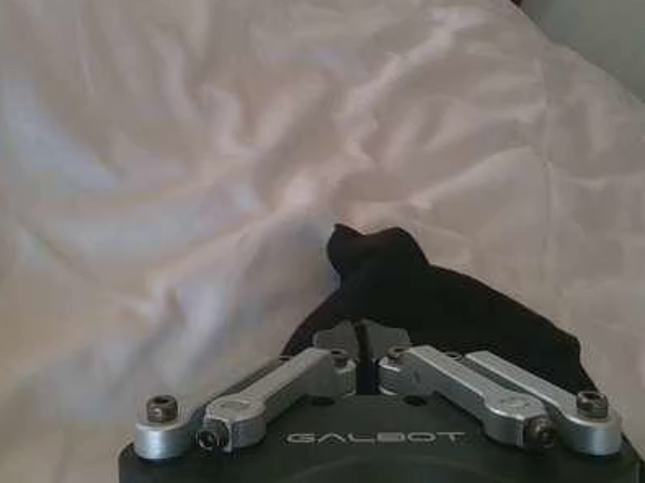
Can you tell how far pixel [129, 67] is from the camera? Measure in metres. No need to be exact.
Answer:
about 0.38m
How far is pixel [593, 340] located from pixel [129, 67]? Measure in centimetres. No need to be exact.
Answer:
about 36cm
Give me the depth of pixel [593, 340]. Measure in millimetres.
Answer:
about 461mm
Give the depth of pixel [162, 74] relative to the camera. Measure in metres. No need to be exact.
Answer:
about 0.40m
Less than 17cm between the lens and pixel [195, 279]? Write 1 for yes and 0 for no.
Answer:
0
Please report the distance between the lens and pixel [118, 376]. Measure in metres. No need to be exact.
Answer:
about 0.25m
